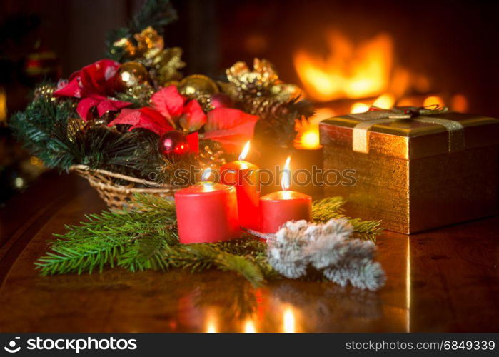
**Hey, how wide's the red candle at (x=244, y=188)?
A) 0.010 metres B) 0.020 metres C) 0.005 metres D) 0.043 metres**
D) 0.043 metres

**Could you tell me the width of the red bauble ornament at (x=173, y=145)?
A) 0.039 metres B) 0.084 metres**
A) 0.039 metres

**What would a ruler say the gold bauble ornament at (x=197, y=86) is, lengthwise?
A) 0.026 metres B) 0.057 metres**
B) 0.057 metres

